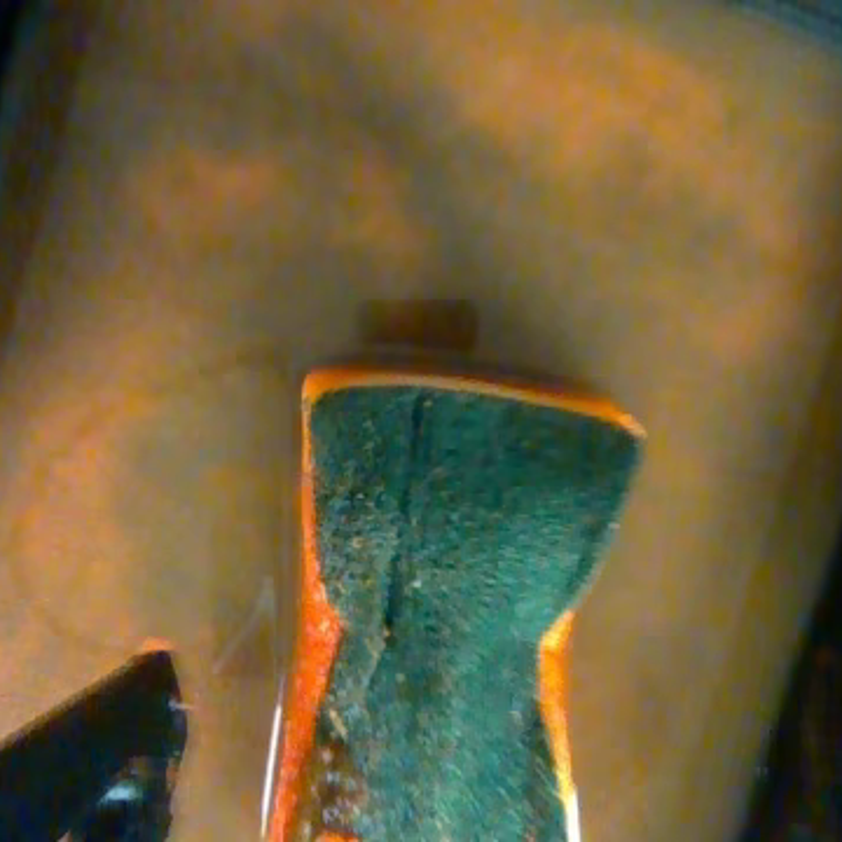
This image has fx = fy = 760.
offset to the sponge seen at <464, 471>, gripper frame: 0 cm to the left / 1 cm up / 3 cm forward
